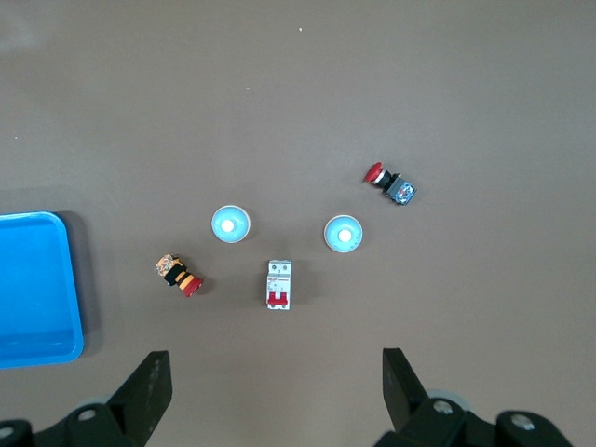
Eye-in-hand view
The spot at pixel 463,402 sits 64.1 centimeters from the camera.
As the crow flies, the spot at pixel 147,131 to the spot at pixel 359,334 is 50.5 centimeters.
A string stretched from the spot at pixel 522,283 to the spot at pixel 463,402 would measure 23.8 centimeters.
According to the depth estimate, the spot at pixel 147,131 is 60.4 centimeters from the camera.
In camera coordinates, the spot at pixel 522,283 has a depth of 61.8 centimeters.
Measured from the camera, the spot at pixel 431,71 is 58.6 centimeters away.
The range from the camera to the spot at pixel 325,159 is 60.4 centimeters.
